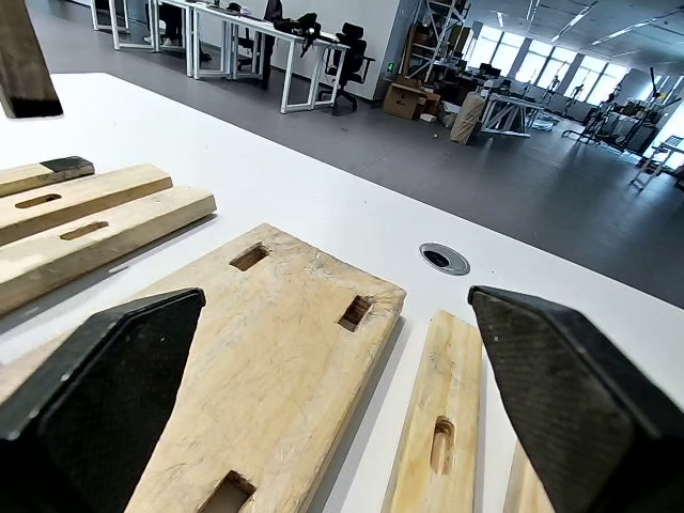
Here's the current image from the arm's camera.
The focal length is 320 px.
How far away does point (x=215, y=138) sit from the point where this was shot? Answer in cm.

around 46.8 centimeters

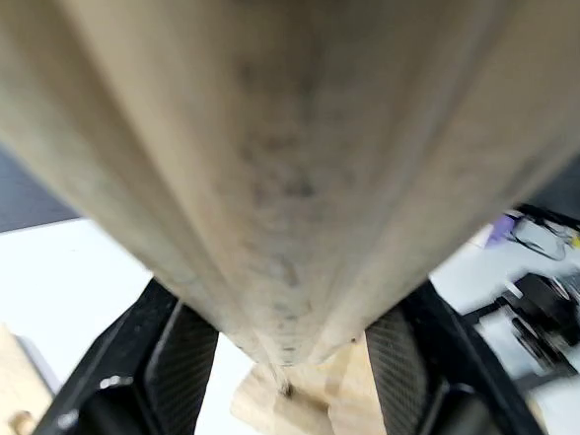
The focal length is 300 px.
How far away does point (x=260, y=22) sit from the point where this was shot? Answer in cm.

around 2.5 centimeters

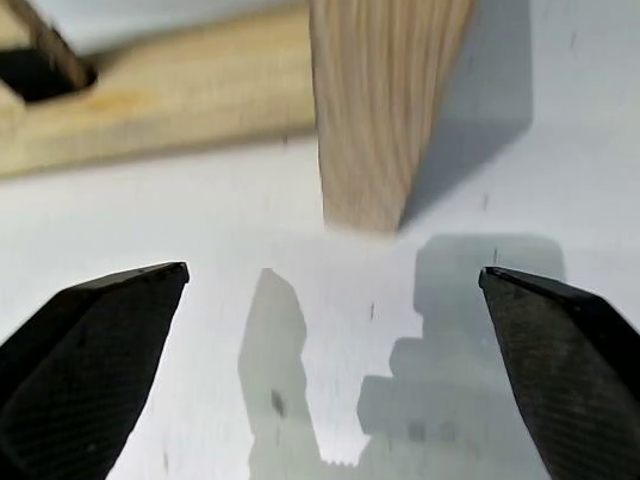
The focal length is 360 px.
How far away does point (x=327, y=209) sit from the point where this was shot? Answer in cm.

around 13.4 centimeters

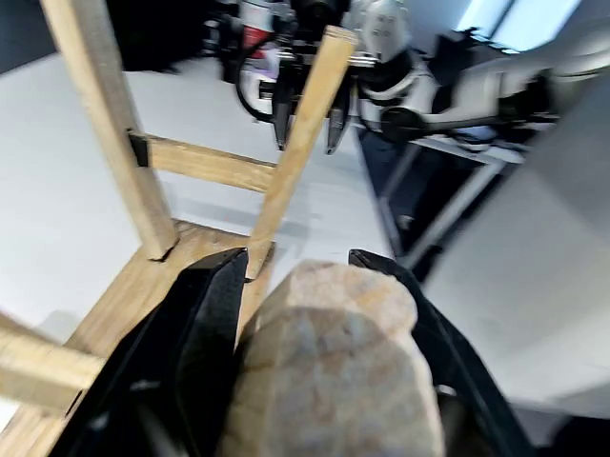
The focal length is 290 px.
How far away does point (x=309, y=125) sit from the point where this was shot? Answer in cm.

around 20.7 centimeters

